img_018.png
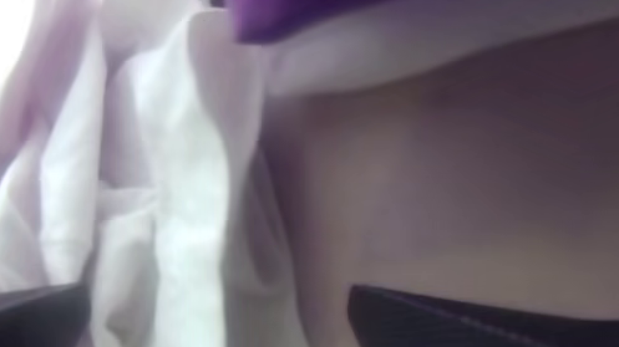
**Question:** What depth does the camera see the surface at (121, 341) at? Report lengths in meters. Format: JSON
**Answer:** {"result_m": 0.09}

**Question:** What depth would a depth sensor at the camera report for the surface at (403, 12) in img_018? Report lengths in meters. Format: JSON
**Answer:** {"result_m": 0.09}

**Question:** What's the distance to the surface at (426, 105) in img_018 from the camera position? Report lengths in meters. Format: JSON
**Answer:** {"result_m": 0.12}

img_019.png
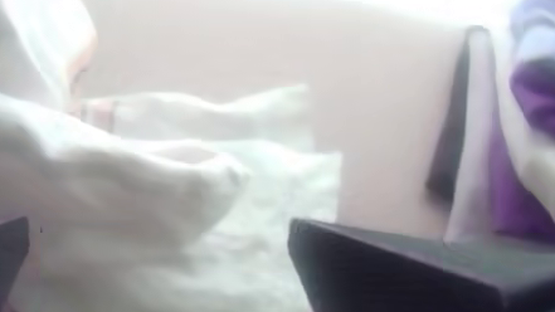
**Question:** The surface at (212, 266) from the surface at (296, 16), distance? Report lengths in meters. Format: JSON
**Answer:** {"result_m": 0.26}

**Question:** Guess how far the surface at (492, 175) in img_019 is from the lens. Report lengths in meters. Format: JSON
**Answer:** {"result_m": 0.27}

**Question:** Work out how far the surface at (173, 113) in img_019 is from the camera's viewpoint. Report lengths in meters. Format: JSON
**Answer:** {"result_m": 0.32}

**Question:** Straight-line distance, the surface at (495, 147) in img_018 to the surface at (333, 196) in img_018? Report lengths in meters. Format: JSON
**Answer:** {"result_m": 0.05}

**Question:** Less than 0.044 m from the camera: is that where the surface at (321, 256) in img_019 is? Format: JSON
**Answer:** {"result": false}

